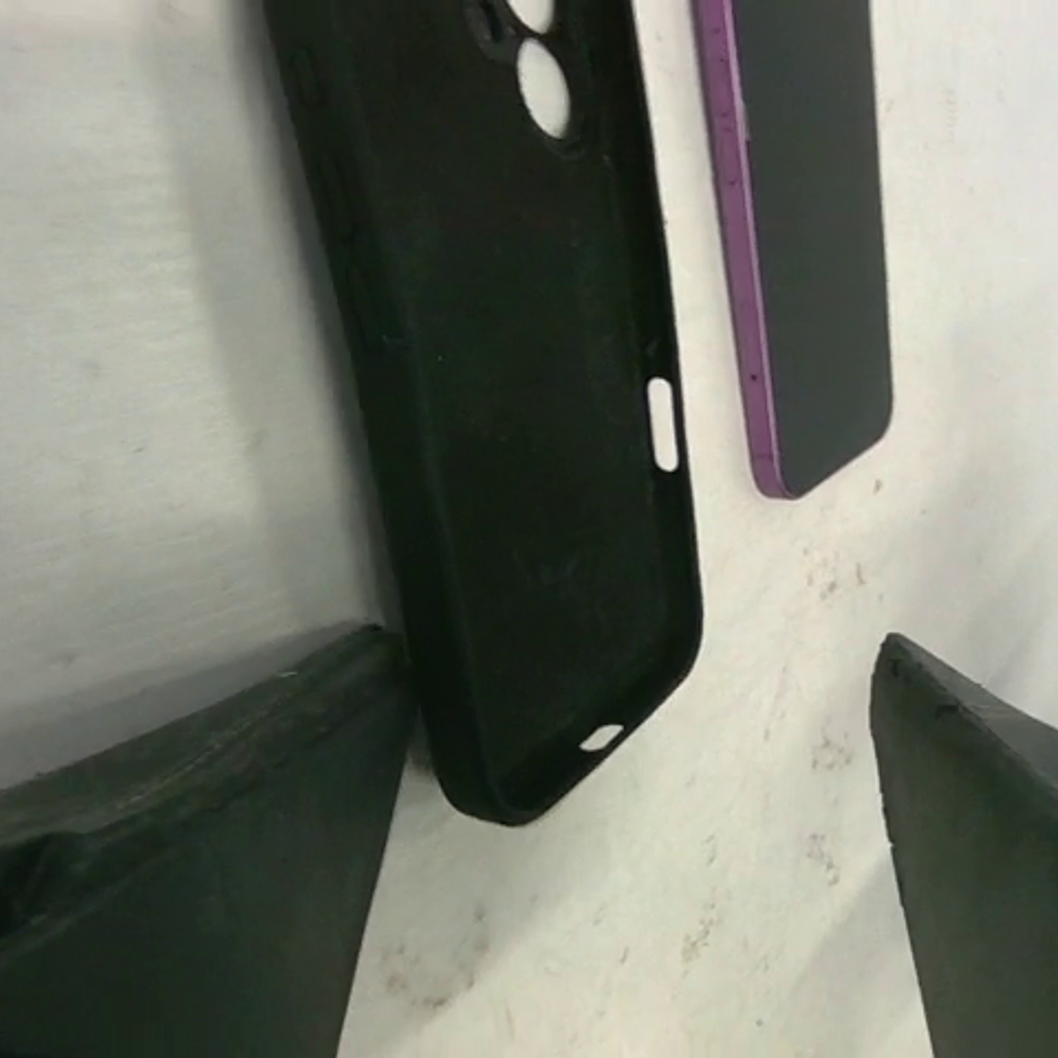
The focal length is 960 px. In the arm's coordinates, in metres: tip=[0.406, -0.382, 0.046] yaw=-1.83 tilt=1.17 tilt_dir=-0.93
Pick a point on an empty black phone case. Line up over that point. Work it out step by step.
Empty black phone case: pixel (503, 397)
Going straight down, the gripper lands at: (499, 630)
Error right in the picture ≈ 0.000 m
Error up in the picture ≈ 0.040 m
Picture right, in the arm's axes = (cos(yaw), sin(yaw)) = (cos(-1.83), sin(-1.83)) = (-0.256, -0.967)
Picture up, in the arm's axes = (-sin(yaw), cos(yaw)) = (0.967, -0.256)
Move = error right * picture right + error up * picture up = 0.000 * (-0.256, -0.967) + 0.040 * (0.967, -0.256) = (0.039, -0.010) m
Goal = tip + move = (0.406, -0.382) + (0.039, -0.010) = (0.445, -0.392) m
Length of the move = sqrt(0.039^2 + (-0.010)^2) = 0.040 m
Already lined up (within 0.02 m)? 0.040 >= 0.02, so no
